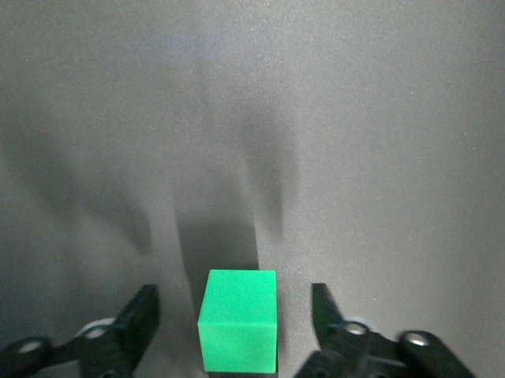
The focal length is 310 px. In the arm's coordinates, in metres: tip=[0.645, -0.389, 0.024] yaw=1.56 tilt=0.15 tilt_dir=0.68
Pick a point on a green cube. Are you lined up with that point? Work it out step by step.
Green cube: pixel (238, 319)
Where the gripper would land: (235, 307)
Error right in the image ≈ 0.001 m
Error up in the image ≈ 0.018 m, ignoring height (the point only appears below the landing spot because of the viewpoint)
Image right, in the arm's axes = (cos(yaw), sin(yaw)) = (cos(1.56), sin(1.56)) = (0.011, 1.000)
Image up, in the arm's axes = (-sin(yaw), cos(yaw)) = (-1.000, 0.011)
Move = error right * image right + error up * image up = 0.001 * (0.011, 1.000) + 0.018 * (-1.000, 0.011) = (-0.018, 0.001) m
Goal = tip + move = (0.645, -0.389) + (-0.018, 0.001) = (0.627, -0.388) m
Length of the move = sqrt((-0.018)^2 + 0.001^2) = 0.018 m
Lined up (within 0.02 m)? 0.018 < 0.02, so yes
